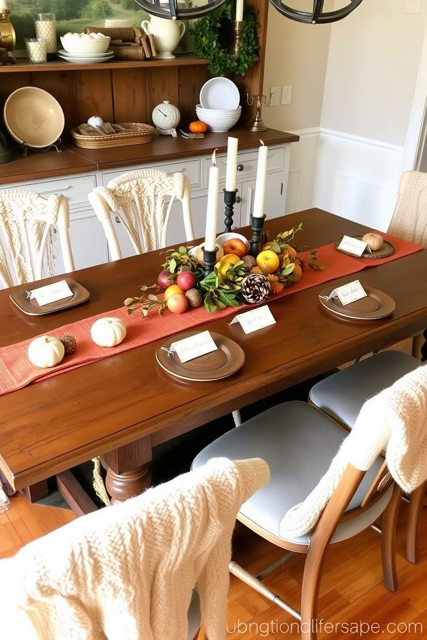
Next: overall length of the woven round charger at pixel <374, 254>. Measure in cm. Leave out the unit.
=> 19.8
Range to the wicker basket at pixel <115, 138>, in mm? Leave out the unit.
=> 3631
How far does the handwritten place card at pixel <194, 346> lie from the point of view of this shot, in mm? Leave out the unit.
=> 2251
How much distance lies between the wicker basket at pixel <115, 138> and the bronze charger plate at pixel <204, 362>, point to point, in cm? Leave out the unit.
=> 170.2
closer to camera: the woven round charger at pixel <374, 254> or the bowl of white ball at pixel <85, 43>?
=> woven round charger
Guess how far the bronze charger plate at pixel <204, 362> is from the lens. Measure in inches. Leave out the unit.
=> 87.8
